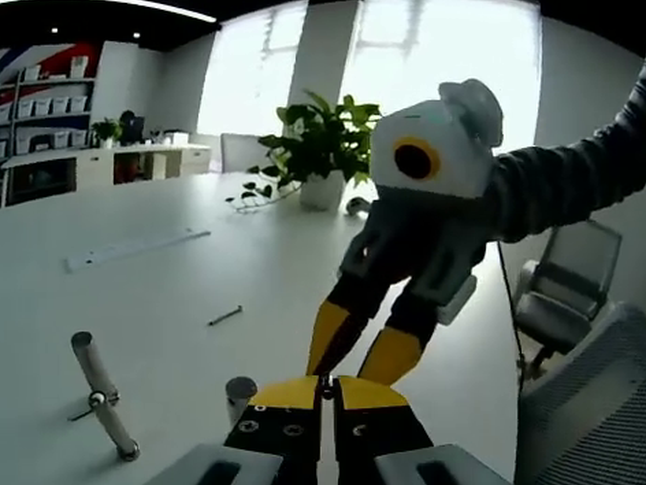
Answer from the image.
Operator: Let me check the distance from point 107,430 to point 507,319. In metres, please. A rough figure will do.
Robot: 0.53 m
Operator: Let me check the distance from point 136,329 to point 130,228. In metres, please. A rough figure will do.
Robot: 0.34 m
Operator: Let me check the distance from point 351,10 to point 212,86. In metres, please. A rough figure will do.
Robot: 2.33 m
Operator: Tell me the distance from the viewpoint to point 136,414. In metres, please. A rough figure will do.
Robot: 0.16 m
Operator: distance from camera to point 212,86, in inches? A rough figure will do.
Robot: 143 in
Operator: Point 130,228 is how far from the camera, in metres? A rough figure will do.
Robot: 0.51 m
